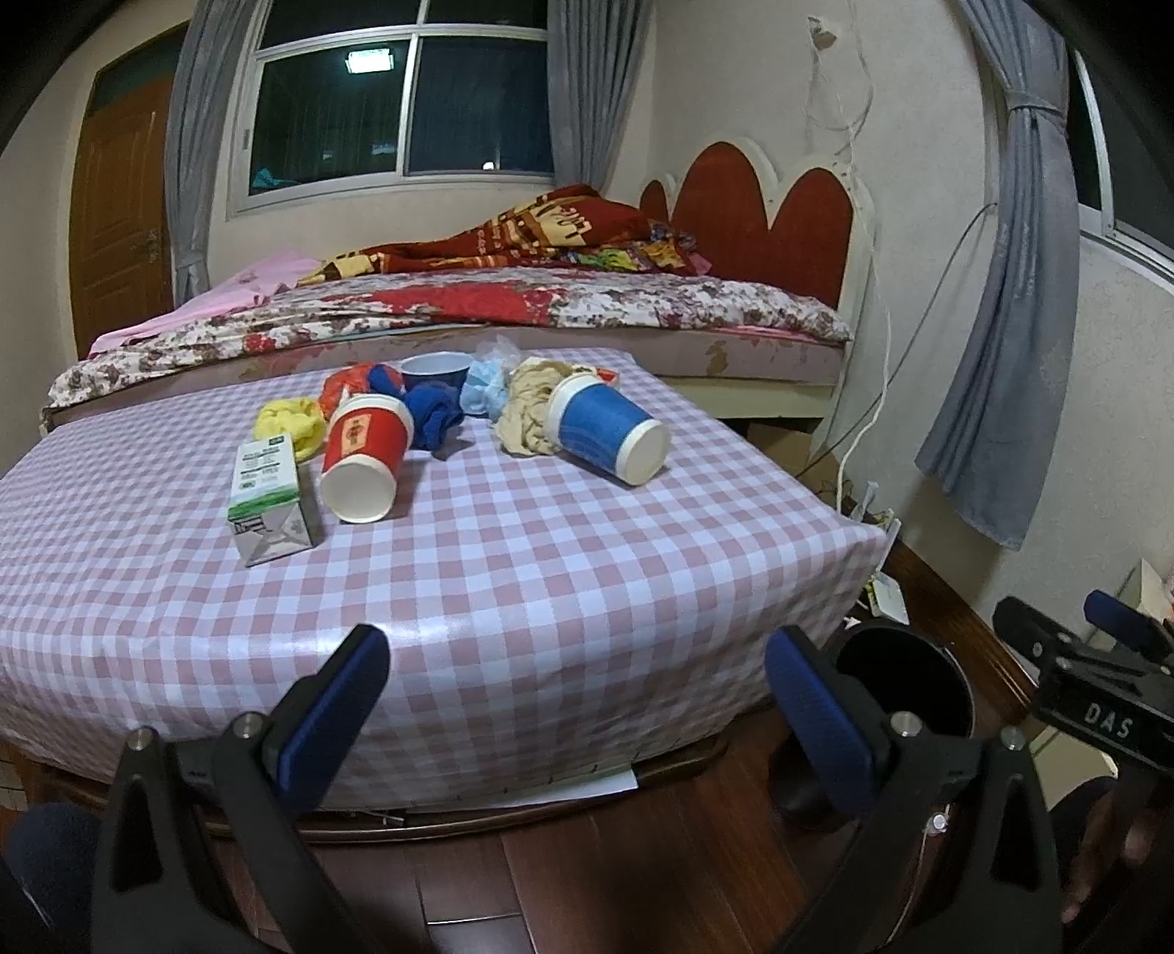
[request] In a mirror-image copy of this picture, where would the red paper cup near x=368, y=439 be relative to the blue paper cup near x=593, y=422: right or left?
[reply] right
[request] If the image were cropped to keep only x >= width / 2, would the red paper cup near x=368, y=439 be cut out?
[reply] yes
